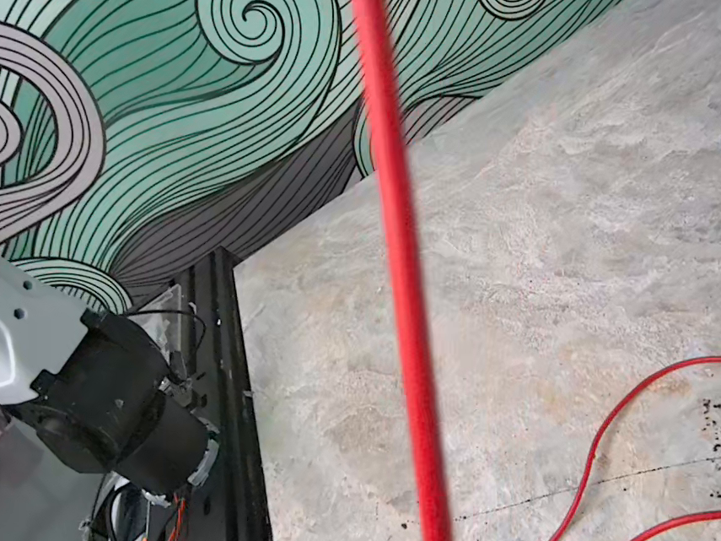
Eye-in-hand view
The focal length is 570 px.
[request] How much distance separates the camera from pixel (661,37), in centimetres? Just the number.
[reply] 57.0
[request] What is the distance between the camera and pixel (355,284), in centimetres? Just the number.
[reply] 56.2
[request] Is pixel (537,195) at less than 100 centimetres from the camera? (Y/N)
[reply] Y
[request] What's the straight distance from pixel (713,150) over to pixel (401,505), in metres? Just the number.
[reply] 0.357
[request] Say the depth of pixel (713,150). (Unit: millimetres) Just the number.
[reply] 429
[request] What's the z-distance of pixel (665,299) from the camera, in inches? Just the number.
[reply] 14.3
